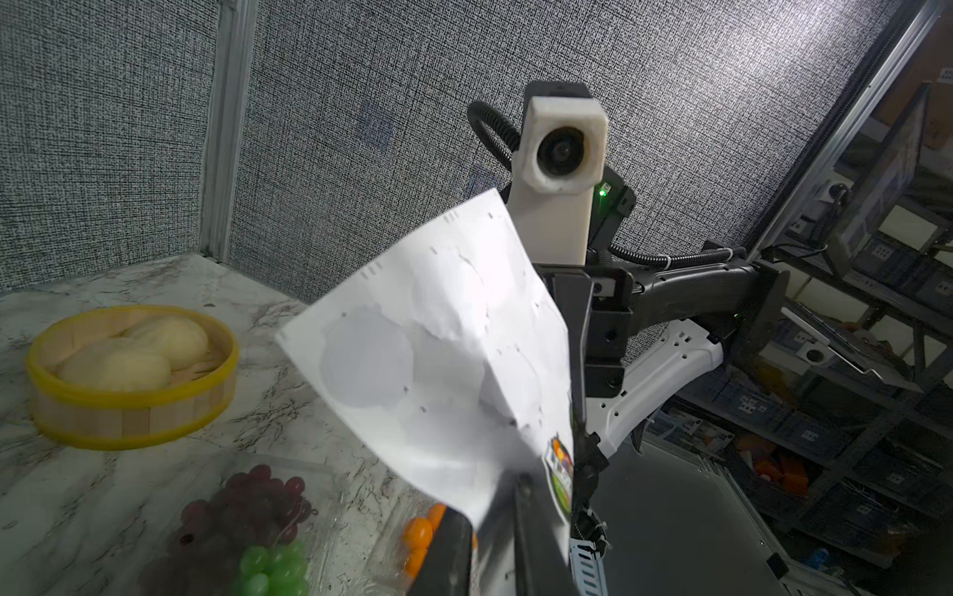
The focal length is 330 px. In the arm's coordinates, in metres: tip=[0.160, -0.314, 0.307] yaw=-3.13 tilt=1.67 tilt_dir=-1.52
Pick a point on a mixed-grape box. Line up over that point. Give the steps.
Mixed-grape box: pixel (246, 521)
Spot straight below the gripper: below the picture
Offset right in the picture ≈ -0.115 m
Offset up in the picture ≈ 0.119 m
Picture right, in the arm's axes = (cos(yaw), sin(yaw)) = (cos(-3.13), sin(-3.13)) = (-1.000, -0.012)
Picture up, in the arm's axes = (-sin(yaw), cos(yaw)) = (0.012, -1.000)
Move = offset right · picture right + offset up · picture up = -0.115 · (-1.000, -0.012) + 0.119 · (0.012, -1.000) = (0.116, -0.118) m
Target = tip + move = (0.160, -0.314) + (0.116, -0.118) = (0.276, -0.432) m
Distance to move = √(0.116² + (-0.118)²) = 0.165 m
Already lined up (within 0.02 m)? 0.165 ≥ 0.02, so no
